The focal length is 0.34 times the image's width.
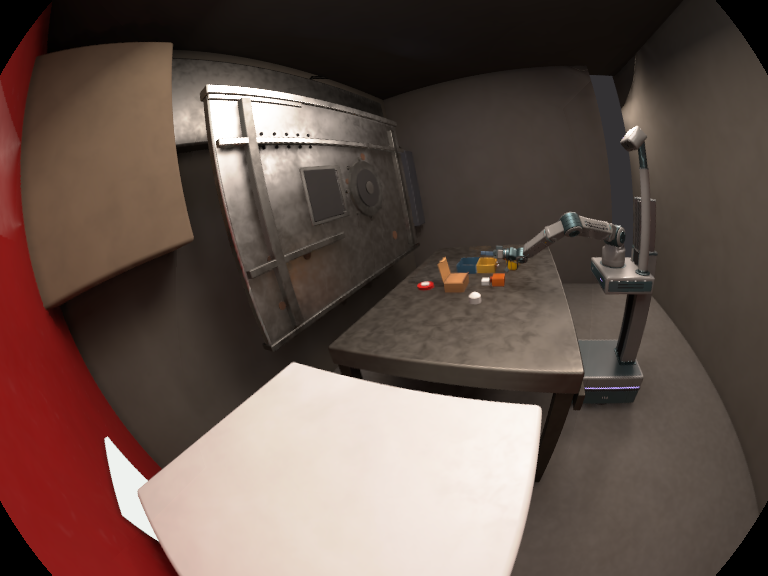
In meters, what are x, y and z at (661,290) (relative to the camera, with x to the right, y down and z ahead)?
(3.027, 0.027, 1.742)

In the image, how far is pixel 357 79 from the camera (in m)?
2.23

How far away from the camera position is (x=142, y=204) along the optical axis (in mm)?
708

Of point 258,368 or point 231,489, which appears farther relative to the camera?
point 258,368

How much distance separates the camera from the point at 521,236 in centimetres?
295.4

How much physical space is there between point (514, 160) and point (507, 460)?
3208 millimetres

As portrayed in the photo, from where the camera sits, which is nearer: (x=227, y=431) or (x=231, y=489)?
(x=231, y=489)

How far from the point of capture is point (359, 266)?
1.90 metres

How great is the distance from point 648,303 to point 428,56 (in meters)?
2.74

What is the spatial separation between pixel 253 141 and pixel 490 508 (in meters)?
1.50

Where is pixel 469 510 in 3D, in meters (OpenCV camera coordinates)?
(0.124, 0.322, 0.273)

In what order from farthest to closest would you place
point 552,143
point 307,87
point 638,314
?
point 552,143
point 307,87
point 638,314

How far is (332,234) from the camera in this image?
5.375 ft

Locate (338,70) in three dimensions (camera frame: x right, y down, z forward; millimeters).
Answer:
(-441, -2110, 1934)

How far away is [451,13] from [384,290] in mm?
2846

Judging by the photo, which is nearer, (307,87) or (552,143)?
(307,87)

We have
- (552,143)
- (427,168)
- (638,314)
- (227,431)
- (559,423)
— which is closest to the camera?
(227,431)

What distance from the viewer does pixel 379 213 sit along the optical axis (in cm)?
213.2

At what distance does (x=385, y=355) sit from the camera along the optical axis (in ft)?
3.33

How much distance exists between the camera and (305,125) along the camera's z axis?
1.37m

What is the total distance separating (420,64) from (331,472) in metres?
3.16

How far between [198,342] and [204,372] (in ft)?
0.61

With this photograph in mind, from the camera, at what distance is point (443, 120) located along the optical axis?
2811 millimetres
